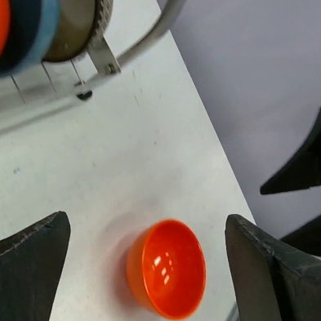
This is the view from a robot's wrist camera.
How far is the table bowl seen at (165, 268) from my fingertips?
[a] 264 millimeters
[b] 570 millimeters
a
